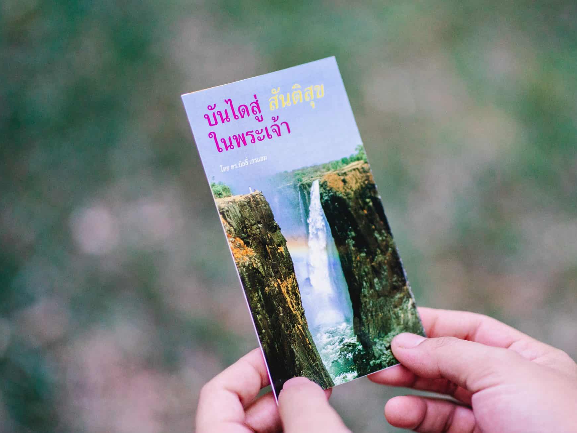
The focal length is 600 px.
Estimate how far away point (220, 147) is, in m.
0.254
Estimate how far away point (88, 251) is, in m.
0.368
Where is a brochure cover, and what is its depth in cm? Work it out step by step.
Pixel: (302, 224)
Endpoints: (257, 78), (354, 377)
Span in the image = sqrt((354 - 257)^2 + (377 - 78)^2) = 314 px
Physical span ≈ 13.5 cm
Distance = focal length * physical span / span in the image = 600 * 13.5 / 314 = 25.8 cm
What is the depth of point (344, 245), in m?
0.264
